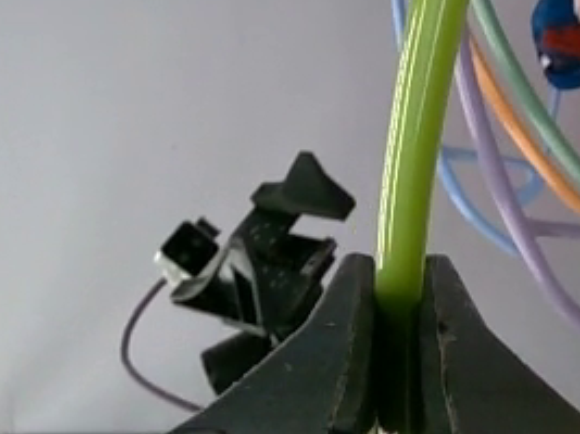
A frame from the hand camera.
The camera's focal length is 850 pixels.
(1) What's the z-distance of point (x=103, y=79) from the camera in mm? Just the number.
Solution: 1011
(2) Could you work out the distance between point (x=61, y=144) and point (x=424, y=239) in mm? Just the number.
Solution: 972
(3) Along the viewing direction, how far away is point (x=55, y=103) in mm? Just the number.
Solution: 1023
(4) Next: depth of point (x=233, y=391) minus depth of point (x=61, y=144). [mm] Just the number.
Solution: -950
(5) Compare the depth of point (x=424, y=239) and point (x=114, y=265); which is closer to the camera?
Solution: point (x=424, y=239)
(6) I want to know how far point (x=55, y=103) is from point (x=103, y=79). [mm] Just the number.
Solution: 62
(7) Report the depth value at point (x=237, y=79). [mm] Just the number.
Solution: 1002
